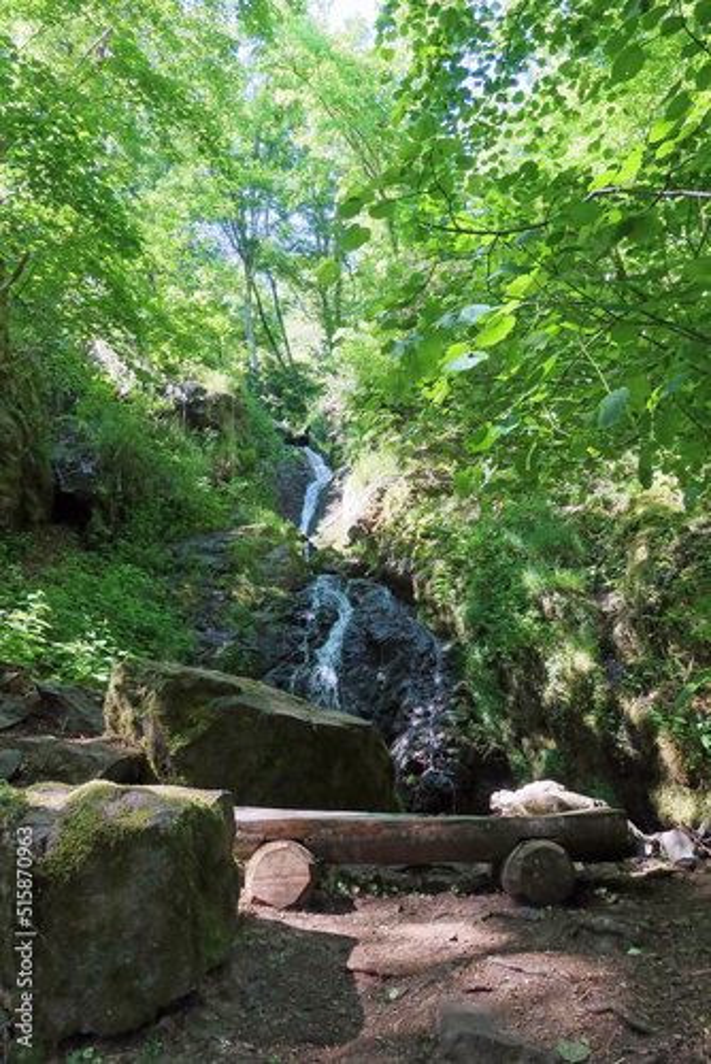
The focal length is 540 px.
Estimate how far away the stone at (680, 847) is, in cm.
391.8
